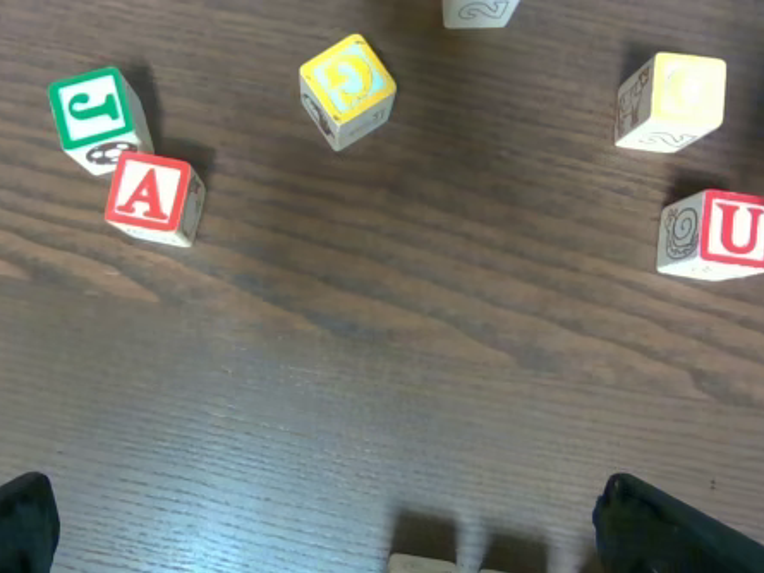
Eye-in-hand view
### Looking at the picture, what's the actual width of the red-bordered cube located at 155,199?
3.7 cm.

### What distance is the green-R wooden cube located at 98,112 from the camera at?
22.6 cm.

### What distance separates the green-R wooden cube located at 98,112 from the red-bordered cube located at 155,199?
4.4 cm.

